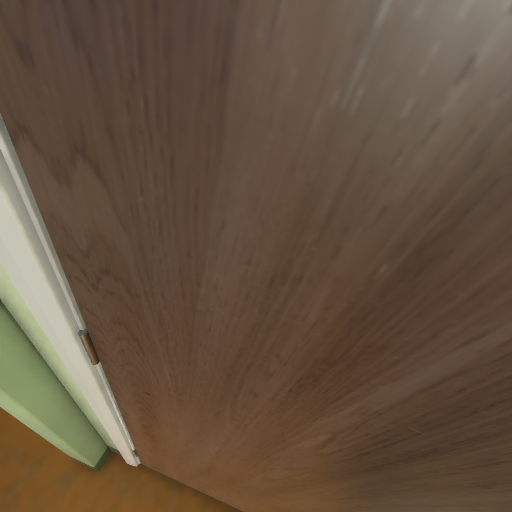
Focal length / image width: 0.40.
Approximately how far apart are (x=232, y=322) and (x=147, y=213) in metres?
0.117

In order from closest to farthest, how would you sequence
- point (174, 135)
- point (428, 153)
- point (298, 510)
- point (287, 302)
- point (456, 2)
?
1. point (456, 2)
2. point (428, 153)
3. point (174, 135)
4. point (287, 302)
5. point (298, 510)

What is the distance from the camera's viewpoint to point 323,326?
0.573 ft

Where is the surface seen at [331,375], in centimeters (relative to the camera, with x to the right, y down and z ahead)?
(7.1, 11.3, 20.9)

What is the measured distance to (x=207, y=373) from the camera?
28.0cm

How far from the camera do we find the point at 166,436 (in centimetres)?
54.0

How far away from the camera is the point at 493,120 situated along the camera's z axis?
0.280ft

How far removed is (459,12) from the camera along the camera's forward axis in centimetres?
7.3

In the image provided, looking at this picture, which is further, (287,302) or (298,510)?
(298,510)

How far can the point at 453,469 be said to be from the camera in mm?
247

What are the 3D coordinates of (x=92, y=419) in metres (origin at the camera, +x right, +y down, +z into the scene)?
(-0.498, 0.498, 0.674)

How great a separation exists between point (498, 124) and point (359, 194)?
53 mm

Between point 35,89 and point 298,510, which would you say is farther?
point 298,510

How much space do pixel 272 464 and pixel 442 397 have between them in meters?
0.396

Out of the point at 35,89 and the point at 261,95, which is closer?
the point at 261,95

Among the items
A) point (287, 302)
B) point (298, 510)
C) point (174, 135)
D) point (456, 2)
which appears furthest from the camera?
point (298, 510)

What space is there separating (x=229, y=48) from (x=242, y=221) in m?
0.081

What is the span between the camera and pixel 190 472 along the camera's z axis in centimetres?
74.5

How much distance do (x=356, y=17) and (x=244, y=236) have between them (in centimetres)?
10.9

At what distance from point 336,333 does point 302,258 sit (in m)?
0.075

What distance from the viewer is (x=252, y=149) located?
0.115 meters

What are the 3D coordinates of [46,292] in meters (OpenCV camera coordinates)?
(-0.232, 0.040, 0.245)

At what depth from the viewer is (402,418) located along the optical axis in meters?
0.217
